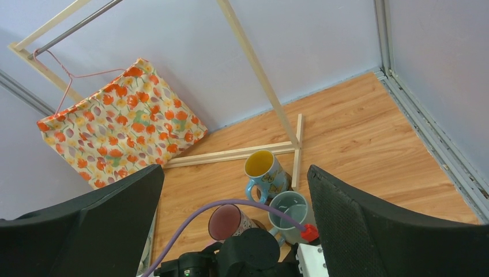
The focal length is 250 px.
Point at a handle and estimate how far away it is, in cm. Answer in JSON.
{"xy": [252, 183], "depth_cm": 61.2}
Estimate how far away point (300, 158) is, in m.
0.72
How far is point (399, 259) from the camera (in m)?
0.06
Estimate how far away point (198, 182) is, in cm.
87.2
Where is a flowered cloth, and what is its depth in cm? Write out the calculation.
Pixel: (131, 126)
Edges: (68, 163), (176, 95)
Apparent span = √((176 − 68)² + (163 − 95)²) = 128 px
True span ≈ 41.4 cm
Depth = focal length × true span ÷ apparent span = 250 × 41.4 ÷ 128 = 80.9 cm
